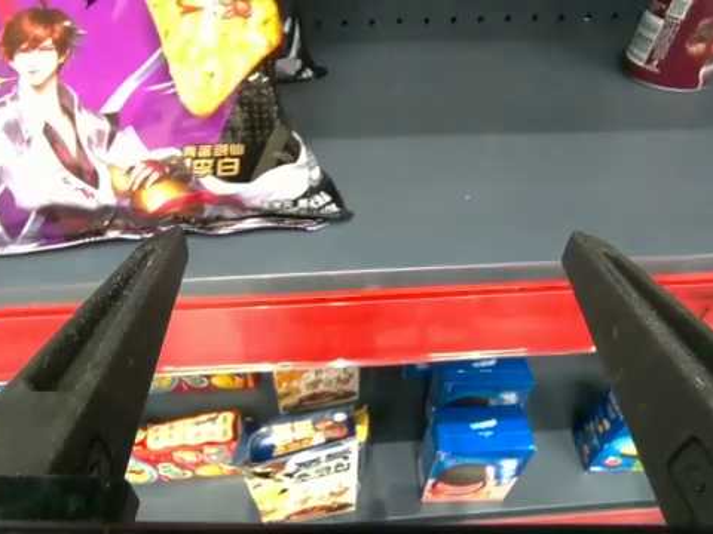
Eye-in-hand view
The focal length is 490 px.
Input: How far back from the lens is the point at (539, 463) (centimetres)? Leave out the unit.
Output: 57.0
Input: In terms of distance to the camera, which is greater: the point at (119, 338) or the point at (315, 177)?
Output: point at (315, 177)
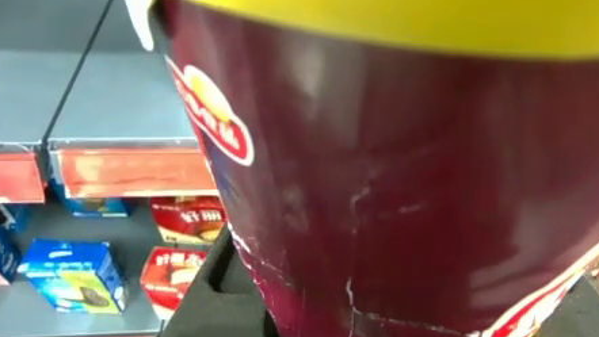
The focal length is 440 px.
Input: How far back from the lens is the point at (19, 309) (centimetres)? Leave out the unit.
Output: 69.0
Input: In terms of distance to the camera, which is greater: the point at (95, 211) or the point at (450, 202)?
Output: point at (95, 211)
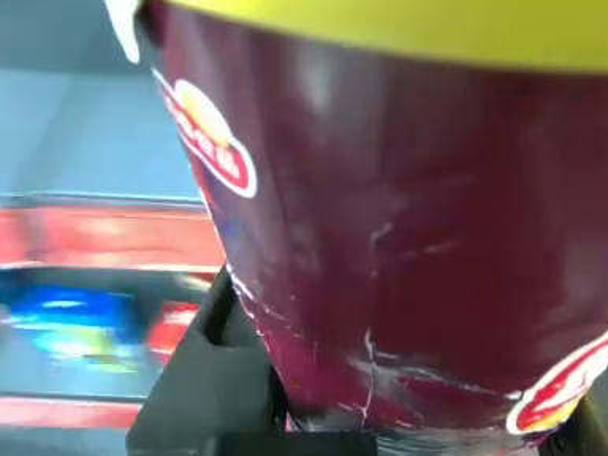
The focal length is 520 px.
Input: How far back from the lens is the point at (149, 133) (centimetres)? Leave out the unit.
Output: 39.5
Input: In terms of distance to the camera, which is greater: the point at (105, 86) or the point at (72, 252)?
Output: point at (105, 86)
